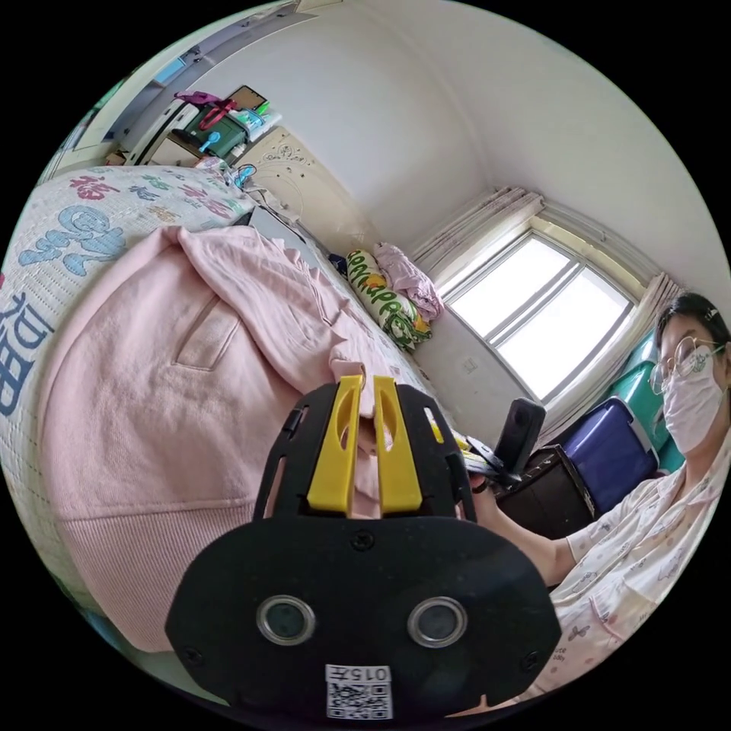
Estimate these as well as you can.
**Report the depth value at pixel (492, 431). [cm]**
202.6 cm

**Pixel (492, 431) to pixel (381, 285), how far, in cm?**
206.2 cm

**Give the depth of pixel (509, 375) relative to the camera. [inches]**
84.4 in

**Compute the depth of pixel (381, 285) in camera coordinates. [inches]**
94.2 in

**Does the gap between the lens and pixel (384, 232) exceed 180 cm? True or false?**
True

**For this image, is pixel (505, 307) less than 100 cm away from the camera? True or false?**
False

